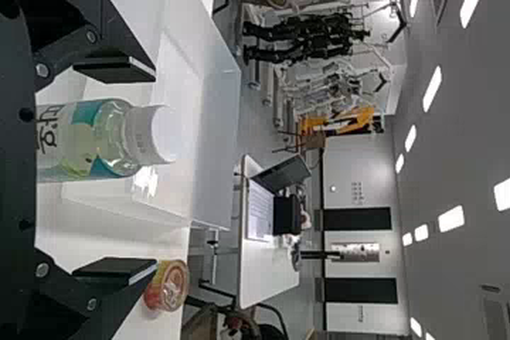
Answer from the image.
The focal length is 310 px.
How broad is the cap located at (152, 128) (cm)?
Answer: 3.6 centimetres
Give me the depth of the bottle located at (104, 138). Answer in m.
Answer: 0.192 metres
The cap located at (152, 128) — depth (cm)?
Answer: 19.3 centimetres
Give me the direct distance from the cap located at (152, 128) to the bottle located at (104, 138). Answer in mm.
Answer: 31 millimetres
